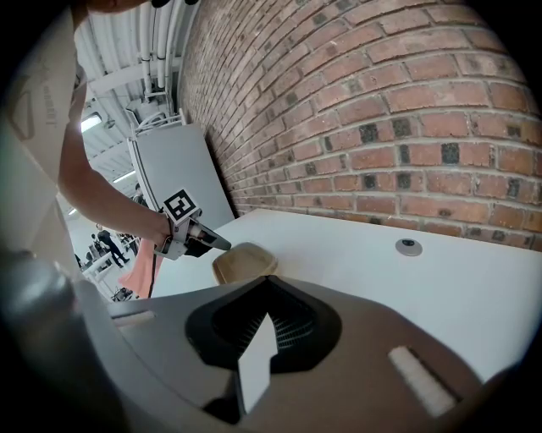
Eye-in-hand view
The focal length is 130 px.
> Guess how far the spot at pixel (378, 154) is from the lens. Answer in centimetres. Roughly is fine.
~23 centimetres.
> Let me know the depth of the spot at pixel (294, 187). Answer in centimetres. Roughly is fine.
~49 centimetres.
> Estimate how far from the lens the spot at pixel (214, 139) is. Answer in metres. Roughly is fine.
~0.86 metres.
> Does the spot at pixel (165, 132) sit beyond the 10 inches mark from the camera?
Yes.
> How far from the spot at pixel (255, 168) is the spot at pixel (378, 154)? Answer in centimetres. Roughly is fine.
~53 centimetres.
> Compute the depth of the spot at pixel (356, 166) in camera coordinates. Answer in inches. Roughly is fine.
~11 inches.
